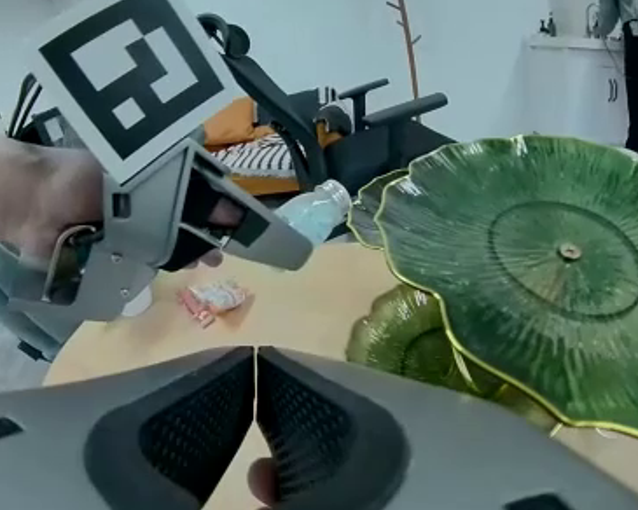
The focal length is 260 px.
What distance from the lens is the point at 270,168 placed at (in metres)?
1.41

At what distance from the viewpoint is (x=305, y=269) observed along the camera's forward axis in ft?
1.61

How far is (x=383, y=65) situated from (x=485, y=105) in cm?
73.4

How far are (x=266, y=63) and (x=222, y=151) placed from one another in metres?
0.74

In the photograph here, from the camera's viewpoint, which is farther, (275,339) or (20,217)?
(275,339)

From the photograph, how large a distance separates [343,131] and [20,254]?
4.553ft

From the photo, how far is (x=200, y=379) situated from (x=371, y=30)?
1.98m

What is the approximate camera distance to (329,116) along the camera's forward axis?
1191 millimetres

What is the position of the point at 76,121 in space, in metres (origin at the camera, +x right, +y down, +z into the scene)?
(-0.096, -0.053, 0.069)

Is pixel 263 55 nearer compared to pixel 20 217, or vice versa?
pixel 20 217

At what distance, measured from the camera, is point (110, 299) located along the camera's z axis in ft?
0.39

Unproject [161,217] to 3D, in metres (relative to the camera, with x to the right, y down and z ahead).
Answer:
(-0.071, -0.016, 0.105)

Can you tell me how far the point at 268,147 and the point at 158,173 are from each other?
1564mm

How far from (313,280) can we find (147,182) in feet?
1.26

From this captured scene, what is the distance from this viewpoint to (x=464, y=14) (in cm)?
118.1

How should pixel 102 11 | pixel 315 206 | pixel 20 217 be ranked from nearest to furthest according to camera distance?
pixel 102 11, pixel 20 217, pixel 315 206

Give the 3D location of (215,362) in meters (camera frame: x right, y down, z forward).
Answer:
(-0.029, 0.033, 0.072)

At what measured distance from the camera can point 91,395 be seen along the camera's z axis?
0.04m

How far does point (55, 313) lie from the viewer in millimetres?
104

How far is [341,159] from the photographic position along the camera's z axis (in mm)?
951

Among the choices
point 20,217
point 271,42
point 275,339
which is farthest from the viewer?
point 271,42

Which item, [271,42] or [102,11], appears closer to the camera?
[102,11]

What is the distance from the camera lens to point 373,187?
31.7cm
